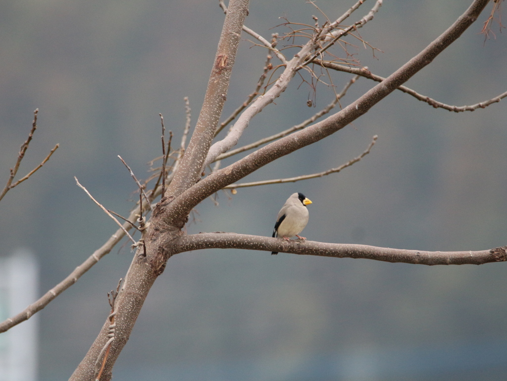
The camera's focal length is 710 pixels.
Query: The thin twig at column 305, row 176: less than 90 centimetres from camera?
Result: nope
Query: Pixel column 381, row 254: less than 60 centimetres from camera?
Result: nope
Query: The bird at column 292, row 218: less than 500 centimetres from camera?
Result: yep
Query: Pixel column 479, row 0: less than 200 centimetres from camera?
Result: yep
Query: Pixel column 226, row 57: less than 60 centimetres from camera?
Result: nope
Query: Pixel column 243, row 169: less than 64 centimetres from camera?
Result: nope
